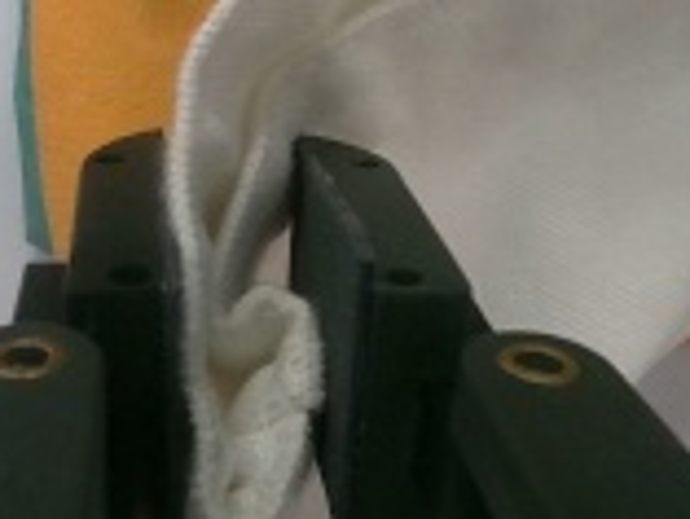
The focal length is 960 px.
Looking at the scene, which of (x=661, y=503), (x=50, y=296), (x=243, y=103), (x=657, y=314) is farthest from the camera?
(x=657, y=314)

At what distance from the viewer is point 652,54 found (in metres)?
0.13

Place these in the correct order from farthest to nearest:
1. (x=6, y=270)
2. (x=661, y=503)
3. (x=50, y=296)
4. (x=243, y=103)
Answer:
1. (x=6, y=270)
2. (x=243, y=103)
3. (x=50, y=296)
4. (x=661, y=503)

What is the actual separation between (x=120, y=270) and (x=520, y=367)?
0.114 feet

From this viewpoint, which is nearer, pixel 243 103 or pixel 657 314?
pixel 243 103

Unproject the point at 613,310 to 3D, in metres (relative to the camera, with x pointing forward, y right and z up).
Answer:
(0.142, 0.036, -0.007)

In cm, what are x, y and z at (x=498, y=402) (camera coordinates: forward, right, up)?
(7.4, 1.1, -1.1)

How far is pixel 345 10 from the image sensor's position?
0.391 feet

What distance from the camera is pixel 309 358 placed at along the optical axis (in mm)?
97

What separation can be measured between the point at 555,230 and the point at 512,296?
1.1cm

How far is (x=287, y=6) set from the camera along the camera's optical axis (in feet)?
0.35

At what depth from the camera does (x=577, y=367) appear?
0.08 m

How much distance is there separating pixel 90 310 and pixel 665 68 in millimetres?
87

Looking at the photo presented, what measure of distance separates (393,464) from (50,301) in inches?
1.37

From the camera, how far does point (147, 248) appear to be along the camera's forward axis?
0.09 m

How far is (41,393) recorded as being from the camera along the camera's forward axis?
6.9 cm

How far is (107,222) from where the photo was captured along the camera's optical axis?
9.2cm

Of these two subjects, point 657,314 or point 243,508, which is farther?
point 657,314

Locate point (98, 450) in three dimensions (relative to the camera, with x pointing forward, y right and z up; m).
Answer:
(0.066, -0.017, -0.013)

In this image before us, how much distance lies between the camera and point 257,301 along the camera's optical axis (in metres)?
0.10

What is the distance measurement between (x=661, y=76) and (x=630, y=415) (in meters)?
0.07

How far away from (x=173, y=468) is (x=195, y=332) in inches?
0.52
